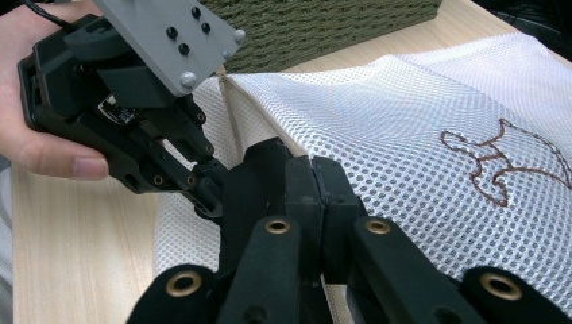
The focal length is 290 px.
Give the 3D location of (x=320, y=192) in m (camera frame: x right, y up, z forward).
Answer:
(0.010, -0.009, 0.087)

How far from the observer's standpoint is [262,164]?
0.546 ft

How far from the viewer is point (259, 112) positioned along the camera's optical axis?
0.186m

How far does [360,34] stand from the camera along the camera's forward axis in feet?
1.166

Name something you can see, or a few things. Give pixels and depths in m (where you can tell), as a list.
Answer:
- garment (261, 169): 0.164 m
- mesh bag (418, 127)

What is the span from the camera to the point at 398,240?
6.6 cm

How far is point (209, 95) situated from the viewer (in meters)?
0.225

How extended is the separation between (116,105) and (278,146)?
8.4 cm

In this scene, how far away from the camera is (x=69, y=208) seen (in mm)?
245

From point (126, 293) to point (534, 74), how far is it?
0.450 metres

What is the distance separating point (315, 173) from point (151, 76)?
77 millimetres

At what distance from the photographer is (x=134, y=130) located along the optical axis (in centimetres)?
15.2

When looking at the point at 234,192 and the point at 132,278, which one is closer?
the point at 234,192

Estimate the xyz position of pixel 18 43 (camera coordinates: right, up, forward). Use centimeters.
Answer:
(-13.0, 5.7, 14.2)

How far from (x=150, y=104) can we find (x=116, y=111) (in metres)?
0.026

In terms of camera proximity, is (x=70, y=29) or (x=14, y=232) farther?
(x=14, y=232)

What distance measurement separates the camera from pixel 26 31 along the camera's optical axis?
0.468 feet

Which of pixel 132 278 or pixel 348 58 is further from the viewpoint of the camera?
pixel 348 58
